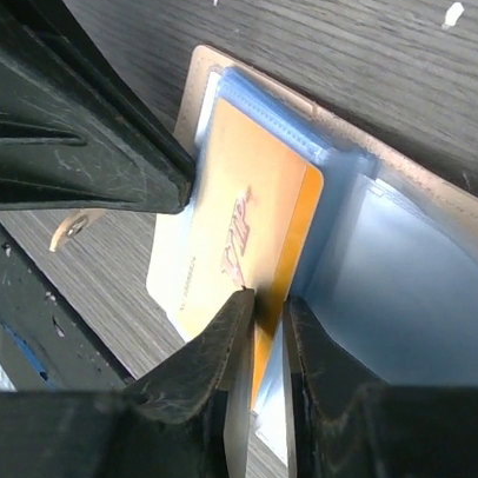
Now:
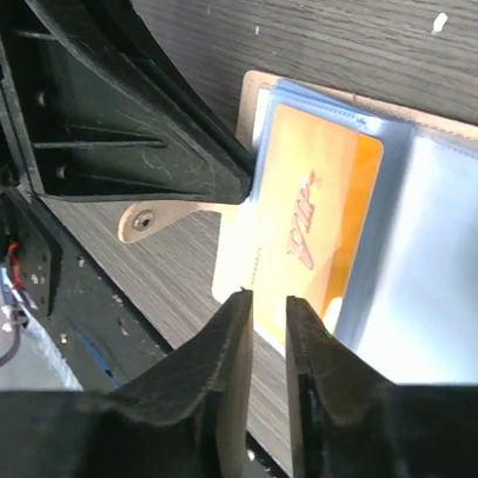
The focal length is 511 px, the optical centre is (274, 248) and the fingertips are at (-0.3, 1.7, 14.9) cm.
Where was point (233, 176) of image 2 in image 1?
[169, 181]
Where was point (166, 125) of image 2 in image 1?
[84, 119]
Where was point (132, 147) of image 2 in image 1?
[42, 145]
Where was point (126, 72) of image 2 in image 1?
[29, 51]
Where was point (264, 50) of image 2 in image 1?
[224, 25]
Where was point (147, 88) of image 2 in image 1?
[58, 72]
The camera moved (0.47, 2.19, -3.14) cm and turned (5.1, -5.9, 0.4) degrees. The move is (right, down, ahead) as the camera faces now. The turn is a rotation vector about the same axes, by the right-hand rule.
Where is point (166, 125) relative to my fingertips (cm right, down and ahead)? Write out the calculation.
In image 1: (84, 119)
Lens distortion: small
Corrected for the turn = (84, 119) rotated by (-5.1, 5.9, -0.4) degrees = (144, 171)
Shift in y = 171 − 125 = 46 px
Pixels from centre = 171 − 248 = -77 px
Depth = (focal length × move down − pixels from centre × move ahead) / shift = (511 × 2.19 − (-77) × (-3.14)) / 46 = (1119.09 − 241.78) / 46 = 877.31 / 46 = 19.1 cm
Right of the camera = (x − centre x) × depth / focal length = (166 − 274) × 19.1 / 511 = -4.0 cm
Down from the camera = (y − centre y) × depth / focal length = (125 − 248) × 19.1 / 511 = -4.6 cm
From the fingertips = (right, down, depth) − fingertips = (-4.0, -4.6, 19.1) − (-0.3, 1.7, 14.9) = (-3.7, -6.3, 4.2) cm
Between the fingers? no
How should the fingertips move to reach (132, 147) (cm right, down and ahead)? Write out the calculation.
In image 1: (42, 145)
Lens distortion: small
Corrected for the turn = (42, 145) rotated by (-5.1, 5.9, -0.4) degrees = (105, 196)
Shift in y = 196 − 147 = 49 px
Pixels from centre = 196 − 248 = -52 px
Depth = (focal length × move down − pixels from centre × move ahead) / shift = (511 × 2.19 − (-52) × (-3.14)) / 49 = (1119.09 − 163.28) / 49 = 955.81 / 49 = 19.5 cm
Right of the camera = (x − centre x) × depth / focal length = (132 − 274) × 19.5 / 511 = -5.4 cm
Down from the camera = (y − centre y) × depth / focal length = (147 − 248) × 19.5 / 511 = -3.9 cm
From the fingertips = (right, down, depth) − fingertips = (-5.4, -3.9, 19.5) − (-0.3, 1.7, 14.9) = (-5.1, -5.6, 4.6) cm
Between the fingers? no
